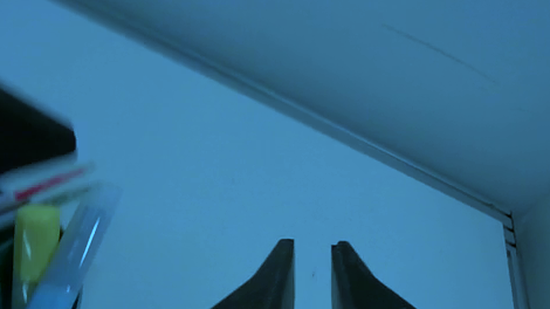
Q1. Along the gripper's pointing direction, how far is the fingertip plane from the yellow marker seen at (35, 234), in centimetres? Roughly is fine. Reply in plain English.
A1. 8 centimetres or so.

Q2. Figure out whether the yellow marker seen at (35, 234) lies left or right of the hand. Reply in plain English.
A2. Left, no doubt.

